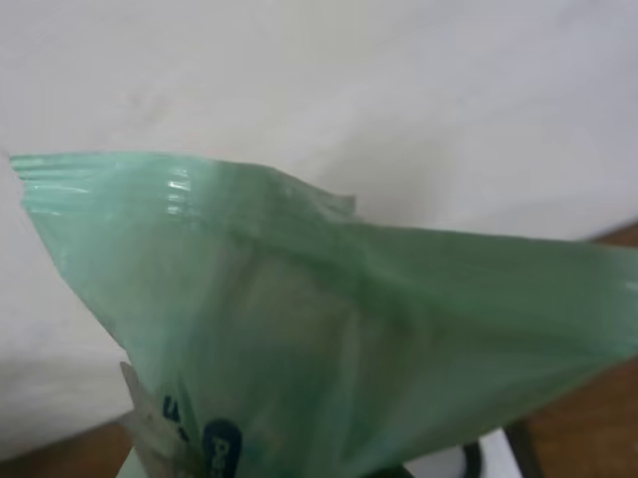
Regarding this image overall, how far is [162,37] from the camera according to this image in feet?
0.504

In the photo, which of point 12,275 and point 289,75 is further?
point 12,275

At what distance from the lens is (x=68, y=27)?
0.148 meters

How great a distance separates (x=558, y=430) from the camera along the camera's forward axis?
20.2 cm

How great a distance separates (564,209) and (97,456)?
473 mm

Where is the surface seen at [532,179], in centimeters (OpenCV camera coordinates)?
(10.4, -2.9, 22.1)

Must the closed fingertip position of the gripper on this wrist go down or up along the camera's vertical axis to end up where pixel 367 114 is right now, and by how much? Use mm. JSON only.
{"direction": "up", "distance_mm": 87}

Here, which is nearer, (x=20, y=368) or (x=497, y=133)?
(x=497, y=133)

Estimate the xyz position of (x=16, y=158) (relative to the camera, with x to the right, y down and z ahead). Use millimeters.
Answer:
(-139, -37, 185)

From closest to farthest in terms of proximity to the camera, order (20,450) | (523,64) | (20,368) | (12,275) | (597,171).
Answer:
1. (523,64)
2. (597,171)
3. (12,275)
4. (20,368)
5. (20,450)

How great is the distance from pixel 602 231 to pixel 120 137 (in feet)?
0.792

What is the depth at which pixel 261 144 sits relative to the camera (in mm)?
193

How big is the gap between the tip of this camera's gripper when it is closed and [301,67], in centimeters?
12.5

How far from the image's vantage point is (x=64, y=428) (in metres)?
0.476

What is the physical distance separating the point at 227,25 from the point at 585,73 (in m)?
0.140

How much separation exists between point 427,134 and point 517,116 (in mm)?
38

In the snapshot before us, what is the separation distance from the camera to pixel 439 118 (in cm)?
18.9

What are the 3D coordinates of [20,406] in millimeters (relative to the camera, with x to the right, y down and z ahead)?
(-317, 179, 429)

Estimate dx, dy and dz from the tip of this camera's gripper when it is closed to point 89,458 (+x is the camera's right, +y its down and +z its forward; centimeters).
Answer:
(-23.5, 19.9, 34.1)

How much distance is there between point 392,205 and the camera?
228 mm

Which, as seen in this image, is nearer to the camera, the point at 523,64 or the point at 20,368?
the point at 523,64

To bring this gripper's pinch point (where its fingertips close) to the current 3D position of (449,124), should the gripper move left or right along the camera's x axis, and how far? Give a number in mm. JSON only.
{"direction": "right", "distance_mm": 65}

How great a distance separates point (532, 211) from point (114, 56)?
214mm

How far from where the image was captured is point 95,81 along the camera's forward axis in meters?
0.164

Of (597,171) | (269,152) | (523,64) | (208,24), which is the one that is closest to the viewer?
(208,24)

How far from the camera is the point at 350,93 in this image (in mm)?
177

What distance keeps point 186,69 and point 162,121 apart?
0.091ft
